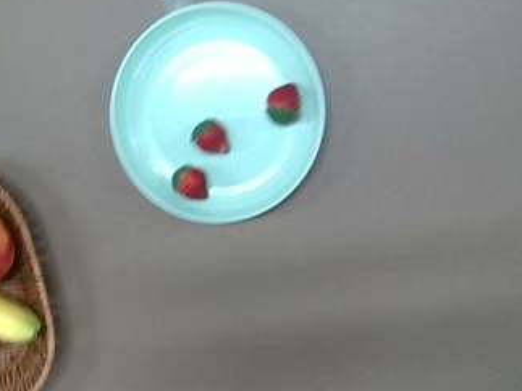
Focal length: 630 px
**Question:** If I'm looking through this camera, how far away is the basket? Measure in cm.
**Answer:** 66.9cm.

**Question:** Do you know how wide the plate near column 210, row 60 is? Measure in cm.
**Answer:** 19.7cm.

